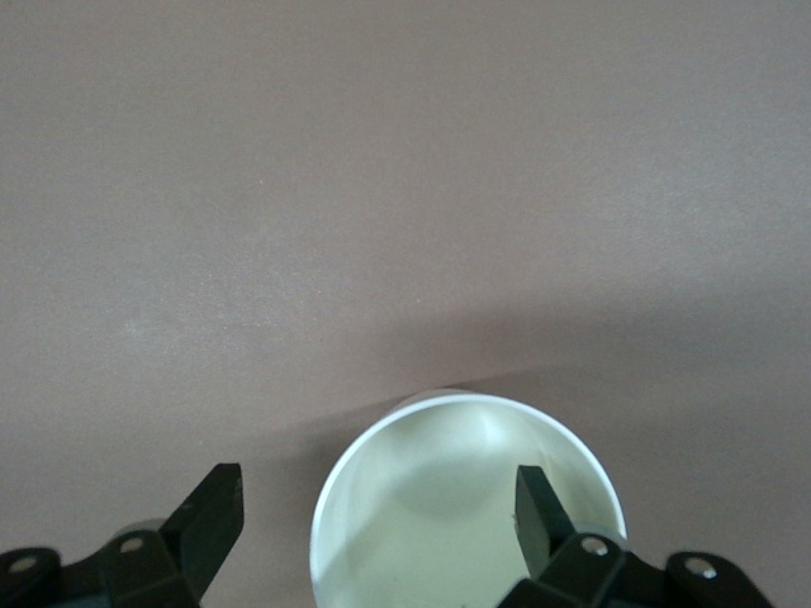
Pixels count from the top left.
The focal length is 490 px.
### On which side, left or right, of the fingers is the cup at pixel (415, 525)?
right

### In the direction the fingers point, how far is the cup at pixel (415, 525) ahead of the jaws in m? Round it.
0.02

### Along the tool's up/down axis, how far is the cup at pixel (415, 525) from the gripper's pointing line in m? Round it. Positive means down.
+0.02

